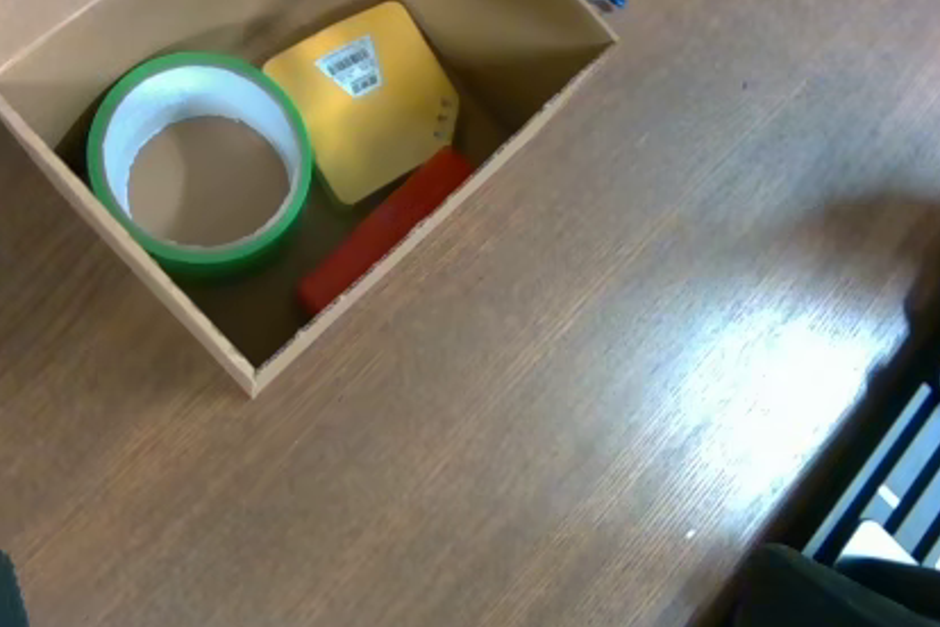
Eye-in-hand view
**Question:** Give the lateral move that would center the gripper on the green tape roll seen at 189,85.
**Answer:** left 8.7 cm

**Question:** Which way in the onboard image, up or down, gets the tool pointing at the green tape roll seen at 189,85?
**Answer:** up

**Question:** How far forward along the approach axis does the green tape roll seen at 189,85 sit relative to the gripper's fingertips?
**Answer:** 26.1 cm

